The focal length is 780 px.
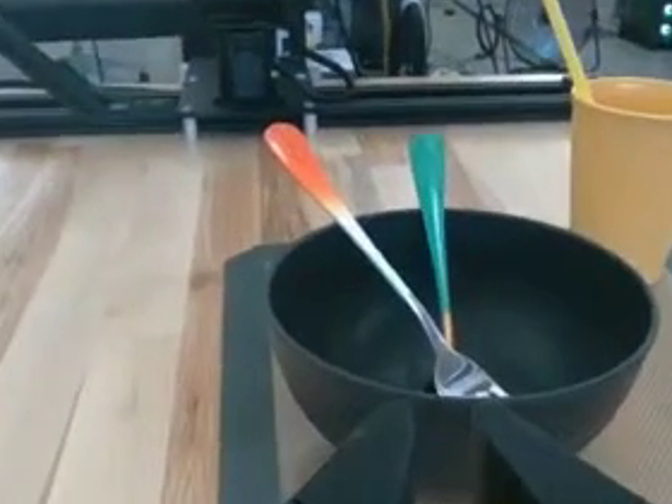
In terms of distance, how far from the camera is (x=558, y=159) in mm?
644

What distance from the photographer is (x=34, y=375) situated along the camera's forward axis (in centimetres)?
37.0

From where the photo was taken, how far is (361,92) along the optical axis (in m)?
0.758

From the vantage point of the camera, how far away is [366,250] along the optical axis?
333 millimetres

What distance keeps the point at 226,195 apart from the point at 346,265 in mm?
247

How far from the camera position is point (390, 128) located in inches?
28.28

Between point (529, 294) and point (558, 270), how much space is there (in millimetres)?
19

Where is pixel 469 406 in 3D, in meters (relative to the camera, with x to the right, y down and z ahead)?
(0.039, 0.046, 0.225)

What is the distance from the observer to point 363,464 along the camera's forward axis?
3.24 inches

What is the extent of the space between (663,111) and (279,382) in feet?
0.882

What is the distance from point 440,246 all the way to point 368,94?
1.442 ft

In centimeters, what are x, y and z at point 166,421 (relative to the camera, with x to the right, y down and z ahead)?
(-7.3, 7.4, 33.7)

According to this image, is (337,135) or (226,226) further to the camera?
(337,135)

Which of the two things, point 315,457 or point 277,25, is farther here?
point 277,25

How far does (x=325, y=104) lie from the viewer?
2.373 feet

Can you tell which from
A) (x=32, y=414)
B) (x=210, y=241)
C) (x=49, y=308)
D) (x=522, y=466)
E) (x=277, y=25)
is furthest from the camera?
(x=277, y=25)

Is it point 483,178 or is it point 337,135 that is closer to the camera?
point 483,178

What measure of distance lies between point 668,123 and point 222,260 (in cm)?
26.1

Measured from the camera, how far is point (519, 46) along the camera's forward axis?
13.941ft

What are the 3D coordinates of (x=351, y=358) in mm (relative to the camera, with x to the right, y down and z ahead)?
(7, 47, 341)

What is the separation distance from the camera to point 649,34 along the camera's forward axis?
478.7 centimetres

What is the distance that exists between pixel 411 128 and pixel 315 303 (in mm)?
418

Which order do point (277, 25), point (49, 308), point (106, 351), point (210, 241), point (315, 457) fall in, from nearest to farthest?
1. point (315, 457)
2. point (106, 351)
3. point (49, 308)
4. point (210, 241)
5. point (277, 25)
